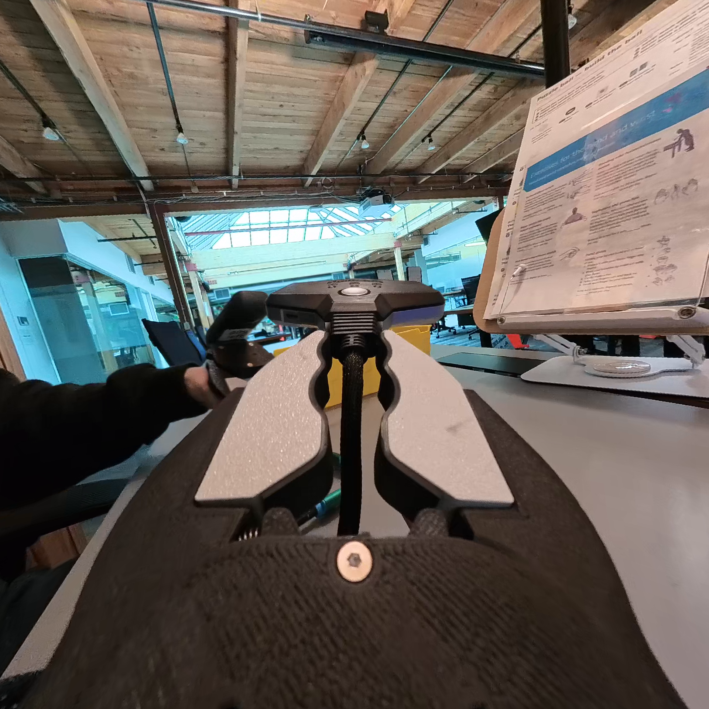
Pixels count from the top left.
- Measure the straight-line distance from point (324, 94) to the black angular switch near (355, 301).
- About 181.8 in.
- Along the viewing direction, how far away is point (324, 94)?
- About 140.3 in.
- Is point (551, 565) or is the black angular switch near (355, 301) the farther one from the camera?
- The black angular switch near (355, 301).
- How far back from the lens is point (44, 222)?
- About 162.7 in.
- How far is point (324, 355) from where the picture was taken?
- About 4.4 in.
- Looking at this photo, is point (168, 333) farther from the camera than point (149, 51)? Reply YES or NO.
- NO.
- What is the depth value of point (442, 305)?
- About 6.4 in.
